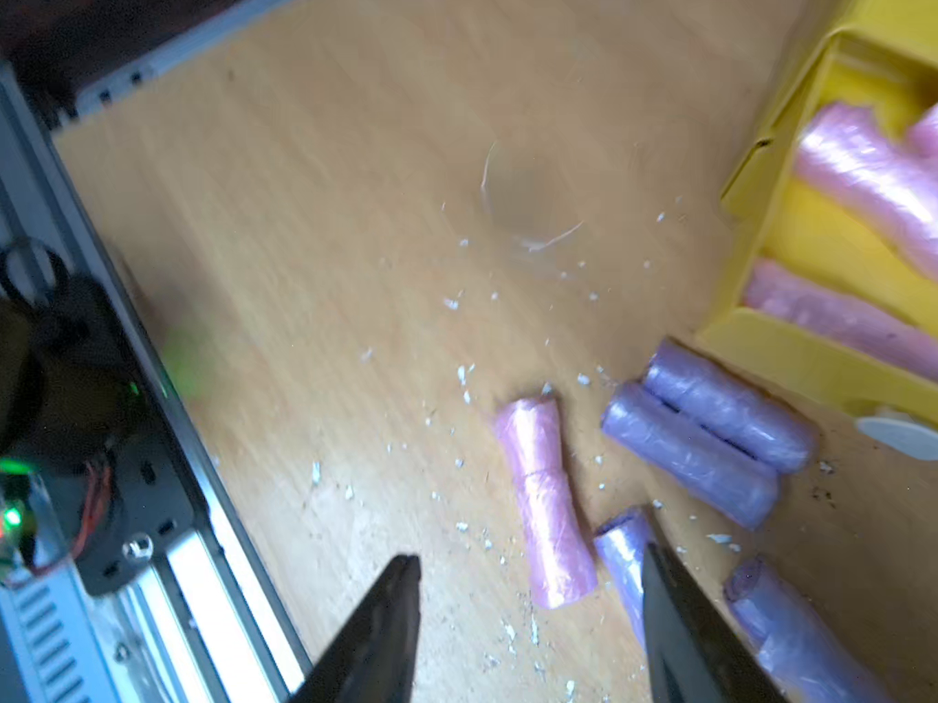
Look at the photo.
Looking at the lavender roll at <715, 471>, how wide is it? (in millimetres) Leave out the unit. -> 32
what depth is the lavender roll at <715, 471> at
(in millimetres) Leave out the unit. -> 266
